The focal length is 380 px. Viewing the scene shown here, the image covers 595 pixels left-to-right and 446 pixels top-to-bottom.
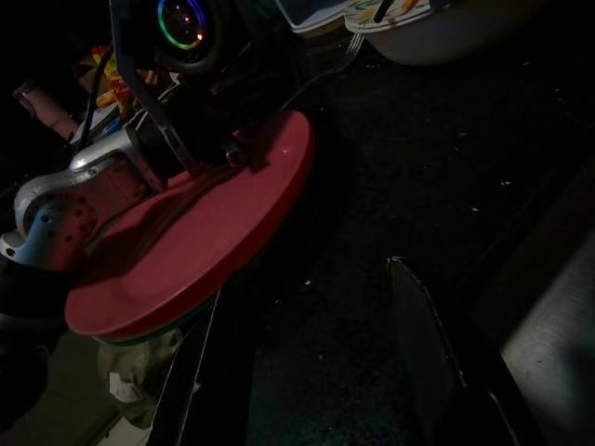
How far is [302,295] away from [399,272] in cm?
8.9

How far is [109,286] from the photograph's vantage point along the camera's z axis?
0.256 metres

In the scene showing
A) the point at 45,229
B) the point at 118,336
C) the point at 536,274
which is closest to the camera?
the point at 536,274

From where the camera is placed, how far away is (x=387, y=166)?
21.6cm

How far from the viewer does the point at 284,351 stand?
17.1cm

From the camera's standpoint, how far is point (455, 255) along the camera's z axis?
155 mm

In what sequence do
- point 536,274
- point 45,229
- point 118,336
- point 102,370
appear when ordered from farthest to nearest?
point 102,370, point 45,229, point 118,336, point 536,274

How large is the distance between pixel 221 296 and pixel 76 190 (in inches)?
9.22

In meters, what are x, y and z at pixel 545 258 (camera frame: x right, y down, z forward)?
(0.097, 0.018, 0.143)

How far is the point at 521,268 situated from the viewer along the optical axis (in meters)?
0.144

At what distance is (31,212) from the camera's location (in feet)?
0.846

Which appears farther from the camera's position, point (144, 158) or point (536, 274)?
point (144, 158)

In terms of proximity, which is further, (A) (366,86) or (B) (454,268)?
(A) (366,86)

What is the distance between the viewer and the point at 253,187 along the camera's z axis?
25.9 cm

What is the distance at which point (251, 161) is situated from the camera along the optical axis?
0.285 metres

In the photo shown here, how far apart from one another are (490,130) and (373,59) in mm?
167

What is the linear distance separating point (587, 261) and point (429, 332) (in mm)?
105

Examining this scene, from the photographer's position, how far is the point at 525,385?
0.403 feet

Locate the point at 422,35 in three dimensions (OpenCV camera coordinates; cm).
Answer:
(7.6, -10.6, 22.4)

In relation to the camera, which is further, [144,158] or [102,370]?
[102,370]

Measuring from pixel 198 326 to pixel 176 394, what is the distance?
0.030 meters

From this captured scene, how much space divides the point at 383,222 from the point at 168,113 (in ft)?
0.590

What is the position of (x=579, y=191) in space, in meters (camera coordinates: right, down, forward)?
(0.113, -0.008, 0.147)
